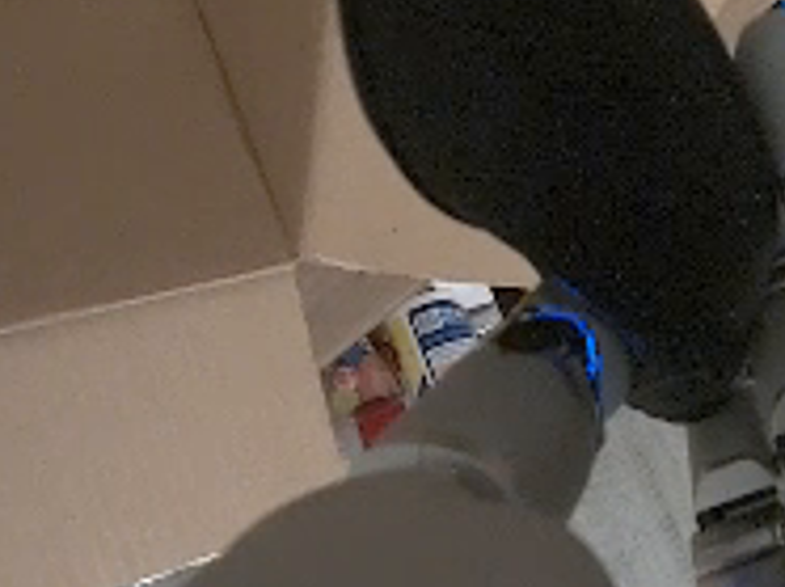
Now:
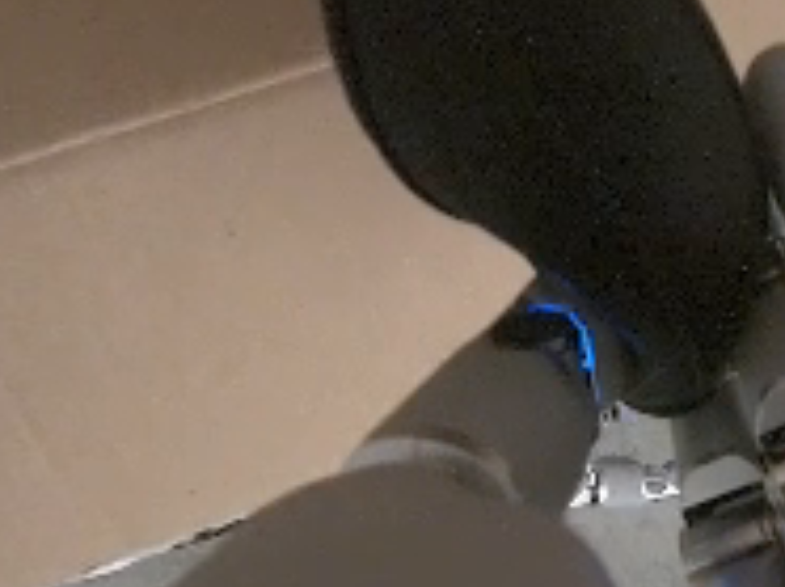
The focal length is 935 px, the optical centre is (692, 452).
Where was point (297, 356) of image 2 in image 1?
out of view
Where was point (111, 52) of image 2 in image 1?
out of view
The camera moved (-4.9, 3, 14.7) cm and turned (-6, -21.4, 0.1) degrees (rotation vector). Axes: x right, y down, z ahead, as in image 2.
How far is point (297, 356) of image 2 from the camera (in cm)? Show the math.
Same point in image 1: out of view, so can't triangulate
Estimated depth: about 27.2 cm
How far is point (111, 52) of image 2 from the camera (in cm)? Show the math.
Same point in image 1: out of view, so can't triangulate
Estimated depth: about 24.5 cm
